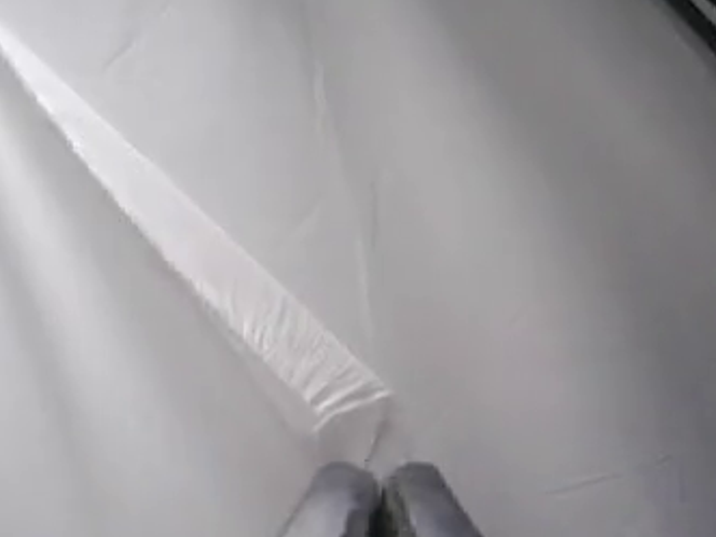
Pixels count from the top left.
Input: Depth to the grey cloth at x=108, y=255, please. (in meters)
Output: 1.002 meters
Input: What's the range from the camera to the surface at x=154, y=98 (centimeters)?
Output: 104.7 centimeters
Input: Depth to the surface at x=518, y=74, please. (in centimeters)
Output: 106.4 centimeters
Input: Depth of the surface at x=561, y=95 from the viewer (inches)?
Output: 41.9 inches
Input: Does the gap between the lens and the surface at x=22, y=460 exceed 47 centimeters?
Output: yes
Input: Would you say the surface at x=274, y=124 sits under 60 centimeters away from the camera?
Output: no
